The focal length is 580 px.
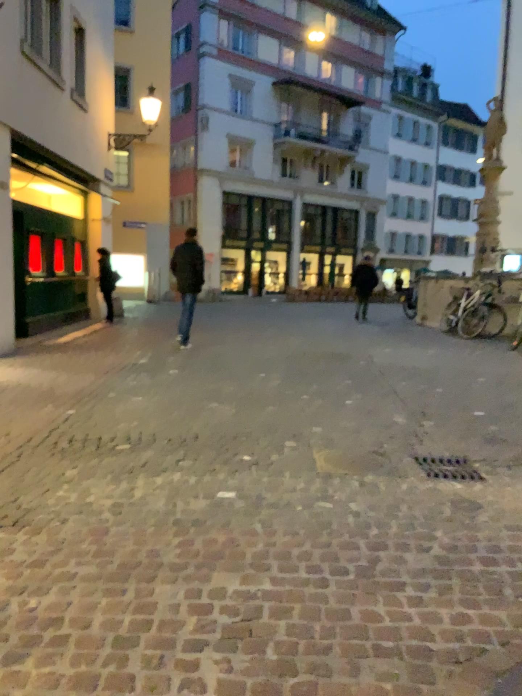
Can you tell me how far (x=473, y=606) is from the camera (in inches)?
86.7

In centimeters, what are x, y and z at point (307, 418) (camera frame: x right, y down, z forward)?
(40, 66, 490)

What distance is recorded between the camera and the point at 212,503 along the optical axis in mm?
3162

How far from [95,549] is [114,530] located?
0.19 metres

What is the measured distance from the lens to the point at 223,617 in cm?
213

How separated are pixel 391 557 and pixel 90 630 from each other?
4.26 ft

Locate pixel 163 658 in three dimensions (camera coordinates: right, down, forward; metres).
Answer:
(-0.32, 1.05, 1.91)

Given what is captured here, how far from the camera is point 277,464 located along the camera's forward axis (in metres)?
3.79

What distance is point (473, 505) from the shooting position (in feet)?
10.3

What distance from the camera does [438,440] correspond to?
14.4ft

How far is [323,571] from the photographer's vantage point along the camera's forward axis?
96.3 inches

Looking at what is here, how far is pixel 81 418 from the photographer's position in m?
4.82

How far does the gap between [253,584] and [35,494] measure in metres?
1.56

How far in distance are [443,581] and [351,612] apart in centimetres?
46

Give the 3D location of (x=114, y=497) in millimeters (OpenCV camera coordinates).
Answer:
(-812, 876, 3225)

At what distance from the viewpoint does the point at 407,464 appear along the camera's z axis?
3.83m

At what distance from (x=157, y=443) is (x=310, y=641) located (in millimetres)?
2417
